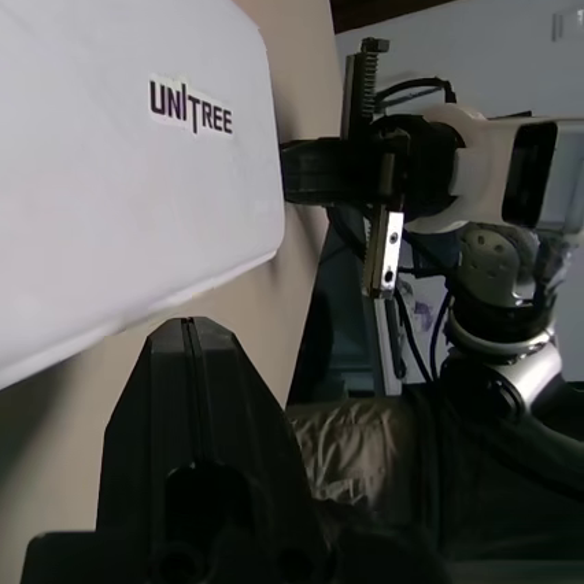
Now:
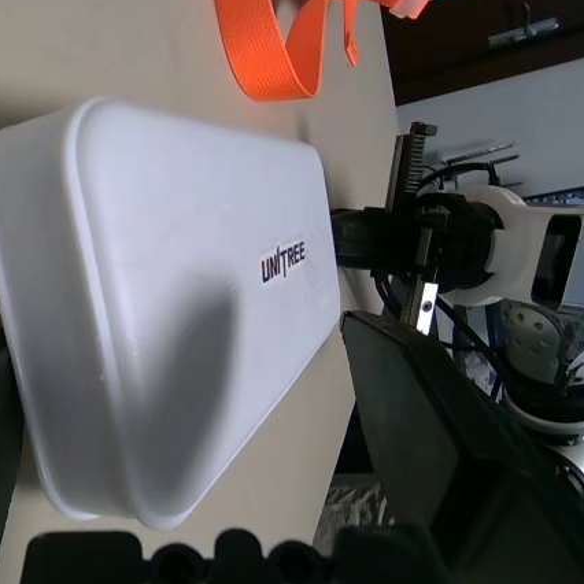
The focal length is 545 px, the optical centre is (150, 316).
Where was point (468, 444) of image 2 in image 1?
on the gripper
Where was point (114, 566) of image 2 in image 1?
on the gripper
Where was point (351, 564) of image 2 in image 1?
on the gripper
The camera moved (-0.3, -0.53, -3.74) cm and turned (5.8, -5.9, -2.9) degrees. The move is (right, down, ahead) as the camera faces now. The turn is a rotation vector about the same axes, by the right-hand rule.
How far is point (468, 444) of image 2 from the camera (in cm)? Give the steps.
Match in image 1: it moves with the camera, so can't triangulate
Depth ≈ 7.7 cm
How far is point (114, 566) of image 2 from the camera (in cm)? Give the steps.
Match in image 1: it moves with the camera, so can't triangulate
Depth ≈ 6.4 cm
